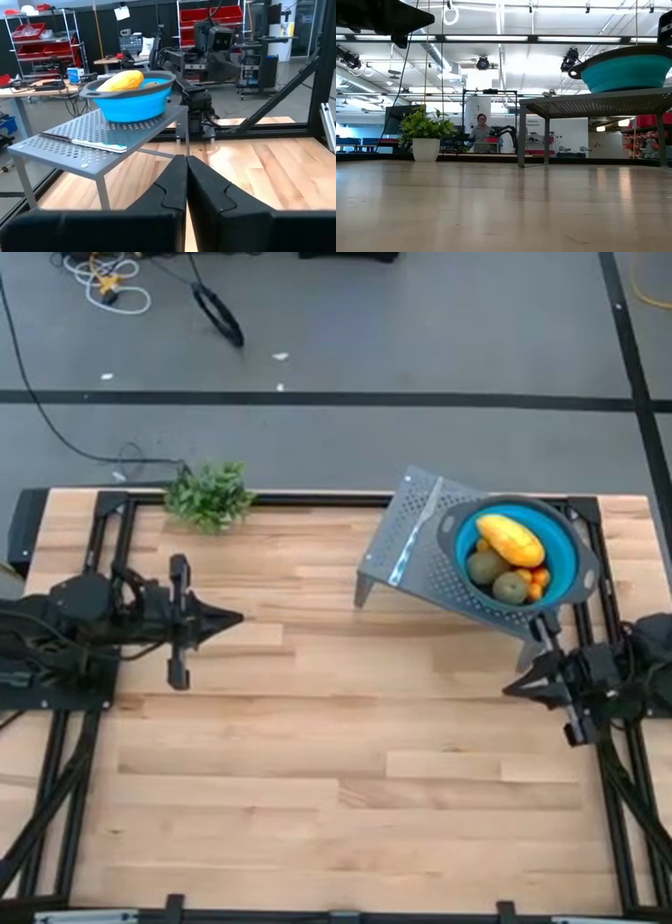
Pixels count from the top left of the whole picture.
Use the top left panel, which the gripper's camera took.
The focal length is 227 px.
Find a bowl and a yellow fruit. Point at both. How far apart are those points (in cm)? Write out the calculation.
Bowl: pixel (131, 101), depth ≈ 42.8 cm
Yellow fruit: pixel (120, 80), depth ≈ 47.3 cm
Offset in the image plane ≈ 5.8 cm
Depth offset = 47.3 − 42.8 = 4.5 cm
Distance = √(offset in the image plane² + depth offset²) = √(5.8² + 4.5²) = 7.3 cm
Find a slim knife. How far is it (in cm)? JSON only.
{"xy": [83, 143], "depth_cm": 39.5}
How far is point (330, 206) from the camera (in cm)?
42.7
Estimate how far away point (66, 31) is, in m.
3.987
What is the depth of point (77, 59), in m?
4.161
